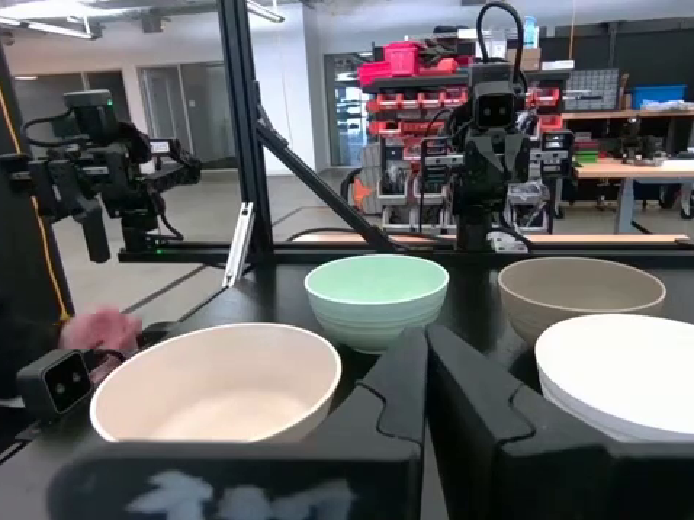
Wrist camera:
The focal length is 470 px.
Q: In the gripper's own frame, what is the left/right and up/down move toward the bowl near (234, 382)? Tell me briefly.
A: Translate 13.5 cm left and 18.6 cm down.
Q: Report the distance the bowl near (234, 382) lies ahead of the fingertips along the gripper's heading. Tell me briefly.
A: 24.9 cm along the approach axis.
